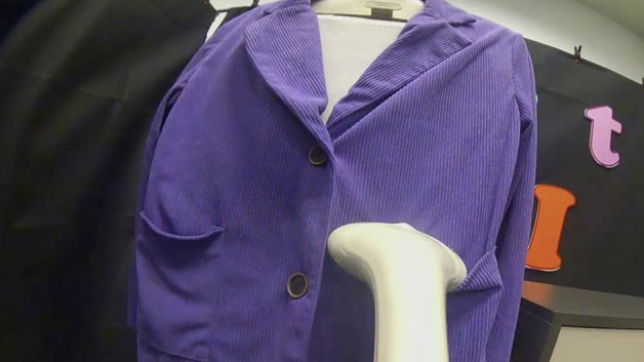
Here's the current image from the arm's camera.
distance from the purple jacket at (325, 209) to pixel (377, 136)?
around 9.8 centimetres
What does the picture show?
A purple corduroy jacket hangs against a dark backdrop with colorful letters to its right and a smooth white object in front of it.
I need the actual distance from pixel (616, 125) to pixel (541, 207), not the on-screen one.
around 55.7 centimetres
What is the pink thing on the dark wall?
It is a letter shaped like a lowercase t.
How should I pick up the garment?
Gently, by the shoulders.
which one is more distant pixel (425, 15) or the purple jacket at (325, 209)
pixel (425, 15)
If you stretched a string from pixel (215, 55) straight to pixel (391, 317), how long would it be?
around 40.7 centimetres
